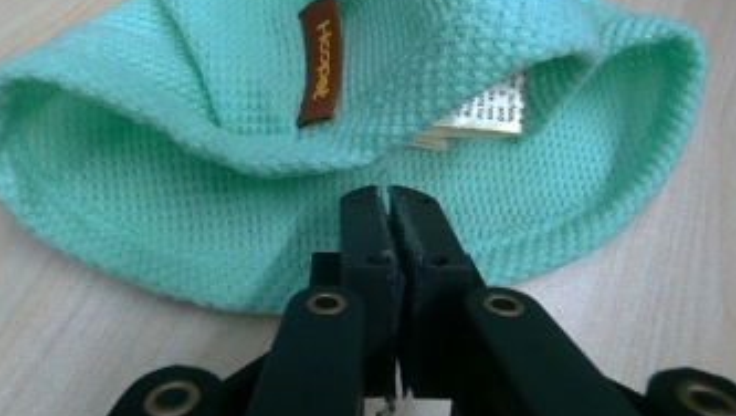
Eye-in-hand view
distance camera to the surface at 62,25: 5 in
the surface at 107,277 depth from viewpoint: 4 in
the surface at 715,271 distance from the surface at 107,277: 6 in
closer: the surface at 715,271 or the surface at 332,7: the surface at 332,7
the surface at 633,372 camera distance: 5 in
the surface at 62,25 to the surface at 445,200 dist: 4 in
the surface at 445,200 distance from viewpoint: 4 in
